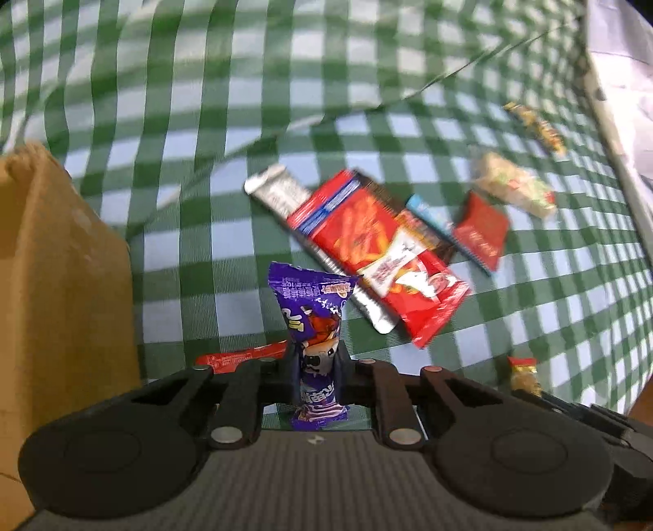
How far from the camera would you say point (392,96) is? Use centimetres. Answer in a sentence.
The depth is 28.1 centimeters.
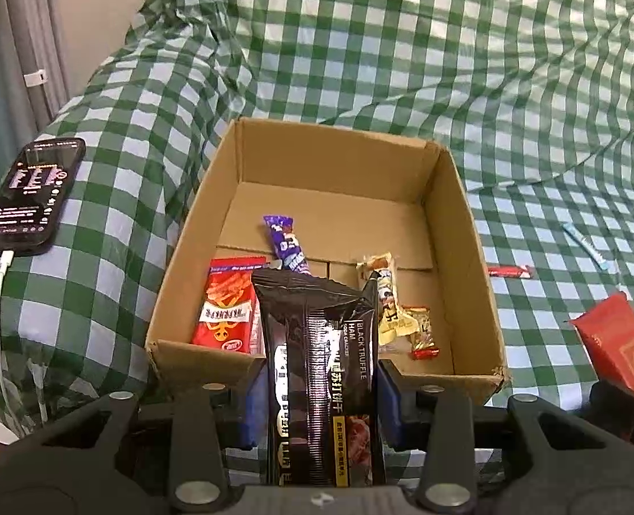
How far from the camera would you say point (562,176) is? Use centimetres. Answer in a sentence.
The depth is 71.6 centimeters.
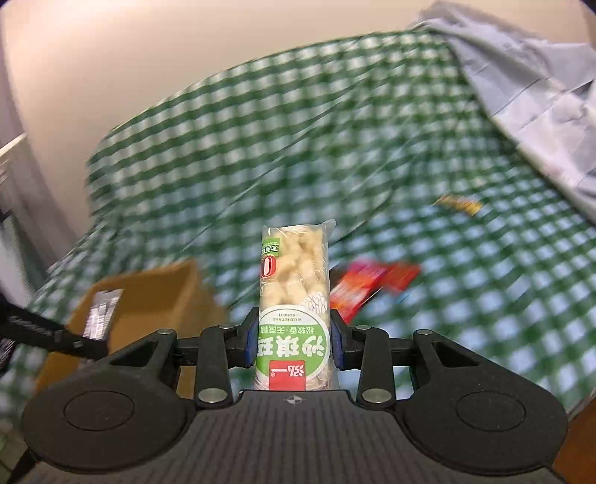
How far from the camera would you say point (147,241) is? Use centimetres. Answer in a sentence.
The depth is 72.8 centimeters.
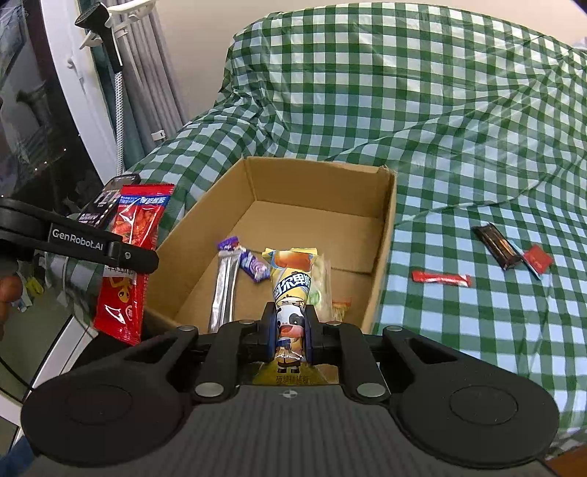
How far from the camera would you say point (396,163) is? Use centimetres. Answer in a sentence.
The depth is 55.7 centimeters.
